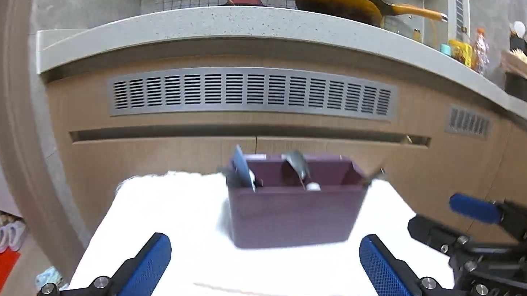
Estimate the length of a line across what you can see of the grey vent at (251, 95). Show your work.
Actual size ≈ 7.8 cm
Endpoints: (251, 111), (252, 67)
Apparent size = √((252 − 251)² + (111 − 67)²) = 44 px
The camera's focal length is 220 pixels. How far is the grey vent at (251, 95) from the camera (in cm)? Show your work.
Distance = focal length × actual size / apparent size = 220 × 7.8 / 44 = 39.0 cm
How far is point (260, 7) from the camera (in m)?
0.29
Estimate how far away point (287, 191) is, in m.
0.25
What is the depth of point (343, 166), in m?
0.33
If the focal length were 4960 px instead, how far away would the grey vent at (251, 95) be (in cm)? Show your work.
Distance = focal length × actual size / apparent size = 4960 × 7.8 / 44 = 879.3 cm
